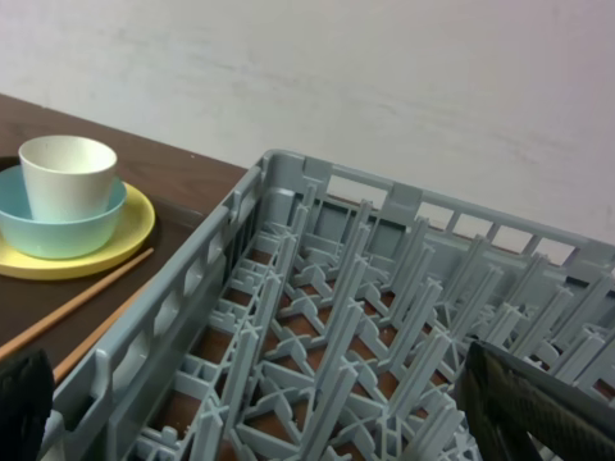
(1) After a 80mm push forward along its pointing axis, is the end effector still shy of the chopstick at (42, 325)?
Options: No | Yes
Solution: Yes
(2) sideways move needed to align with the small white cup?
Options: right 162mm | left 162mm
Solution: left 162mm
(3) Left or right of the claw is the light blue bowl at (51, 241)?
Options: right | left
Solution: left
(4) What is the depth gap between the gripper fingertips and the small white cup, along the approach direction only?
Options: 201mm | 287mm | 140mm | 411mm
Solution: 287mm
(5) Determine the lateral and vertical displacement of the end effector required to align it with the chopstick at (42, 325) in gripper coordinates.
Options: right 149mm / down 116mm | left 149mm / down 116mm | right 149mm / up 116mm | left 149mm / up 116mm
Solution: left 149mm / down 116mm
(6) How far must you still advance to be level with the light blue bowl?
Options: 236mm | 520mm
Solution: 236mm
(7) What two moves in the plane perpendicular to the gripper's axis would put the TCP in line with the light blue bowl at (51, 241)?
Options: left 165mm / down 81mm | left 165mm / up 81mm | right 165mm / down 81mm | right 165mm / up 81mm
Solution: left 165mm / down 81mm
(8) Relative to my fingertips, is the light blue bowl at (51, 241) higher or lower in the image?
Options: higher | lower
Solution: higher
